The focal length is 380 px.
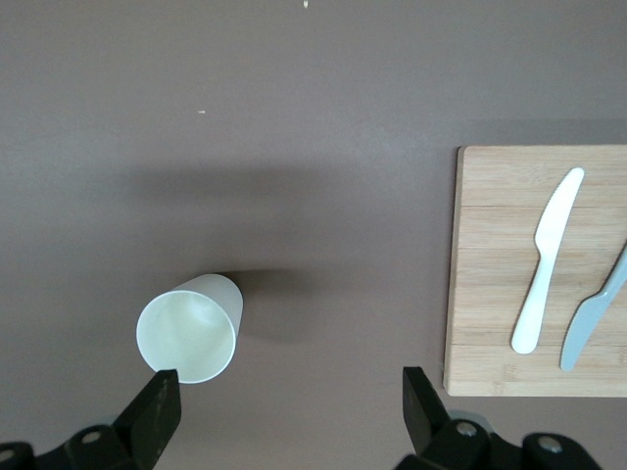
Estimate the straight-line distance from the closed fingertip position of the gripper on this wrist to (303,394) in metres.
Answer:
0.24

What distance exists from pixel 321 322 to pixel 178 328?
0.13 m

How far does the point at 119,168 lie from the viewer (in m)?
0.34

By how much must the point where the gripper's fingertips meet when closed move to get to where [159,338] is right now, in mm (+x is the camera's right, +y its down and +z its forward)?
(-117, 24, 145)

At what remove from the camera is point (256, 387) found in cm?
38.1

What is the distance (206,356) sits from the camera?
318 mm

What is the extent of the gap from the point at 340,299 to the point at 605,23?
12.87 inches

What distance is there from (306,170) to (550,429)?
1.184 ft

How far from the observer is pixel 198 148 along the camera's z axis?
1.110 ft

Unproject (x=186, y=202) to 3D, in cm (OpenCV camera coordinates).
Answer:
(-11.8, -3.2, 34.7)

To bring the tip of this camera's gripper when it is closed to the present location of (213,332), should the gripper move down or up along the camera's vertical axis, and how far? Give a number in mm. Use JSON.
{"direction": "down", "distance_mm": 31}

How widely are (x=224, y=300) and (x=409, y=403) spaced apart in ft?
0.65

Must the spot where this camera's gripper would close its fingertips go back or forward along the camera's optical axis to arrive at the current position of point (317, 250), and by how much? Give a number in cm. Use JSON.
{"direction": "forward", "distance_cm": 19.0}

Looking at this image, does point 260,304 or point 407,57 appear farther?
point 260,304

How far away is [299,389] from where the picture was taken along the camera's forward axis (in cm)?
38.1

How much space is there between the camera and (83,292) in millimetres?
365

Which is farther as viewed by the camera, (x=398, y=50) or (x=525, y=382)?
(x=525, y=382)

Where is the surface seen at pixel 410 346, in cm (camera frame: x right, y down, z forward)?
(9.3, 10.7, 37.1)

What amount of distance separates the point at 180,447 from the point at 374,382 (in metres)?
0.22

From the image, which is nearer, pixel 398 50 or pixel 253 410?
pixel 398 50

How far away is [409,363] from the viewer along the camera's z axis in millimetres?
374

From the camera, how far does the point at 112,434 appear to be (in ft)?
0.35

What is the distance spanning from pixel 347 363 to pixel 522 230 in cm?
20.5

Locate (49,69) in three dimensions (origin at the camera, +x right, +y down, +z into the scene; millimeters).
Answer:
(-232, -146, 327)

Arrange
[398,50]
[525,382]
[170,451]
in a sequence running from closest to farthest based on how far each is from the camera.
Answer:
[398,50], [525,382], [170,451]

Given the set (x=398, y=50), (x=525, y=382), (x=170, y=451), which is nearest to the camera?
(x=398, y=50)

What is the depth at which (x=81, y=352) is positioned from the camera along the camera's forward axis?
37.6 cm
